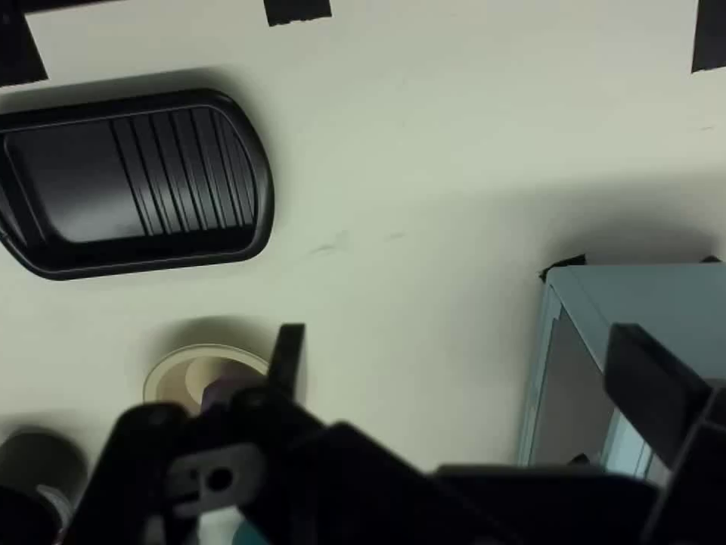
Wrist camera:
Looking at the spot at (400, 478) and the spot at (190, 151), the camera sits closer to the spot at (400, 478).
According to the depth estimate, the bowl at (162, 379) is 0.550 m from the camera.
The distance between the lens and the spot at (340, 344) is 0.586 m.
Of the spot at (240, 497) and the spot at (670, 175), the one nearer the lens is the spot at (240, 497).
